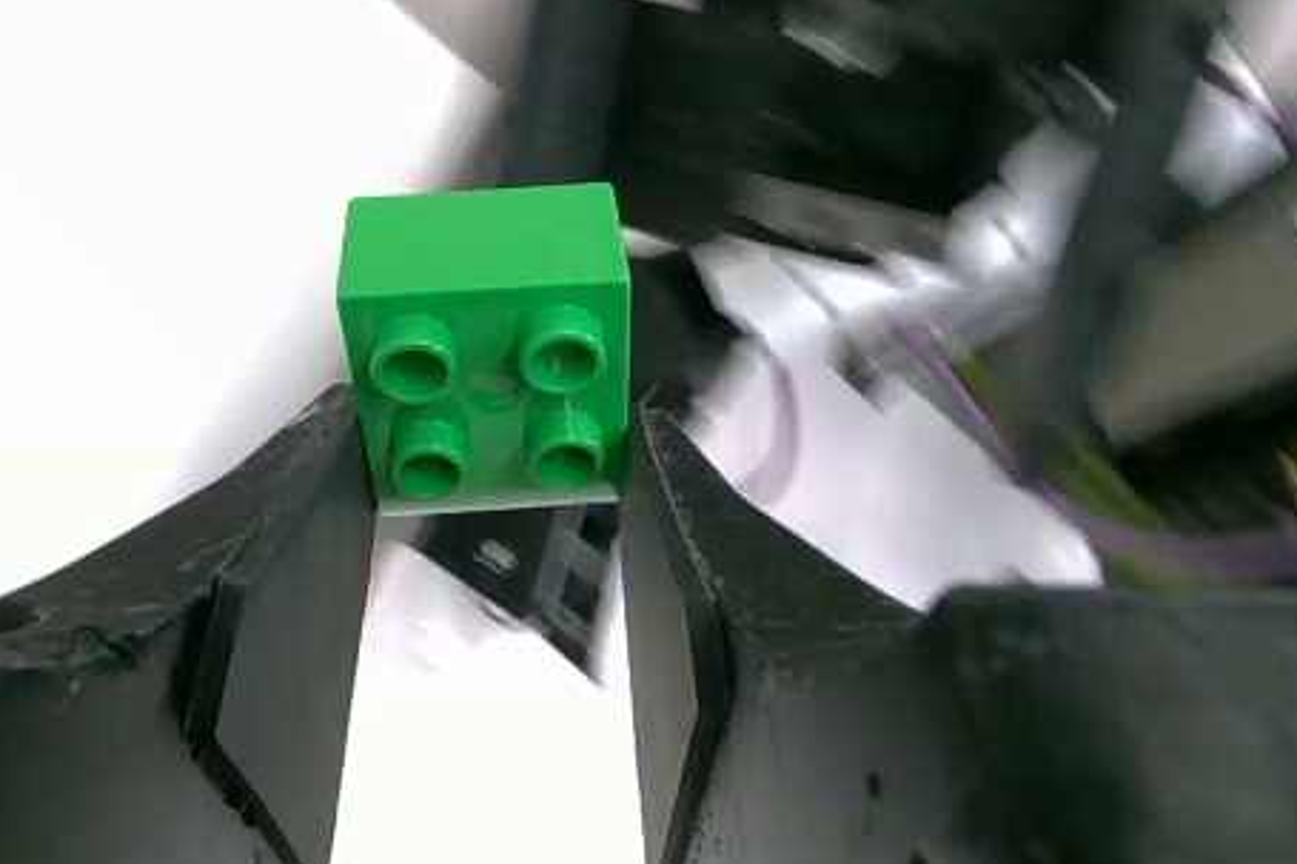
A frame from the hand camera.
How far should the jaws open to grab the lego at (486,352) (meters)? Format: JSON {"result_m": 0.033}
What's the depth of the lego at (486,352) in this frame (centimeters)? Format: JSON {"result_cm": 13.2}
